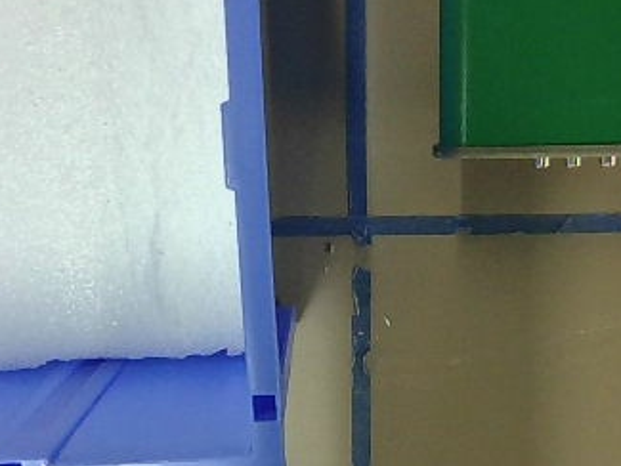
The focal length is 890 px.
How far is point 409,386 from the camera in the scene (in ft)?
1.535

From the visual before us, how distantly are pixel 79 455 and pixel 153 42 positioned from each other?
18.3 cm

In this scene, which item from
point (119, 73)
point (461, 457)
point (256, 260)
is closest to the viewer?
point (256, 260)

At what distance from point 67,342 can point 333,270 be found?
135mm

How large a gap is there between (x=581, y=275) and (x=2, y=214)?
285 mm

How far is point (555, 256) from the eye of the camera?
452 millimetres

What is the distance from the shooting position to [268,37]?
0.434 m

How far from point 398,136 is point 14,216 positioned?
18.6 centimetres

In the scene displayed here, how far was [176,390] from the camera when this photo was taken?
397mm

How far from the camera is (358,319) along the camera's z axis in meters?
0.461

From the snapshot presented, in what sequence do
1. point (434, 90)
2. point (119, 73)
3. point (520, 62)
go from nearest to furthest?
point (520, 62) < point (119, 73) < point (434, 90)

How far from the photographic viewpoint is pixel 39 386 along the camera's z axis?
41.1 centimetres

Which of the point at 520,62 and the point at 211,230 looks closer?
the point at 520,62

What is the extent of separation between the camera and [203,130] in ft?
1.349

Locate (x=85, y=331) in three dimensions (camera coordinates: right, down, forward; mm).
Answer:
(-107, 47, 428)

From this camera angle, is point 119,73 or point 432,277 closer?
point 119,73

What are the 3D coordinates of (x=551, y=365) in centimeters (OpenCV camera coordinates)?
(12.7, 7.0, 46.4)

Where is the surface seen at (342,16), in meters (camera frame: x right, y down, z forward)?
(0.016, -0.103, 0.431)

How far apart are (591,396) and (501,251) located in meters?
0.095

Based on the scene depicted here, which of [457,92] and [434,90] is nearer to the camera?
[457,92]

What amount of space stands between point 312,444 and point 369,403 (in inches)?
1.51

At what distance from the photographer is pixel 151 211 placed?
0.418 meters

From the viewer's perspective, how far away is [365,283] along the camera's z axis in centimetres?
45.7
